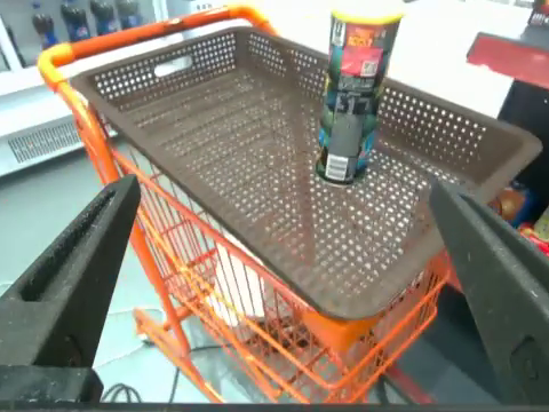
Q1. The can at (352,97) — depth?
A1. It's about 16.4 in away.

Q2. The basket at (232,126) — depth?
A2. It's about 23.7 in away.

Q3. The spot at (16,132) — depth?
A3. It's about 55.3 in away.

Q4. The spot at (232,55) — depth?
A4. It's about 27.9 in away.

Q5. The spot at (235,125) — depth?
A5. It's about 23.8 in away.

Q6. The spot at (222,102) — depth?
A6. It's about 25.5 in away.

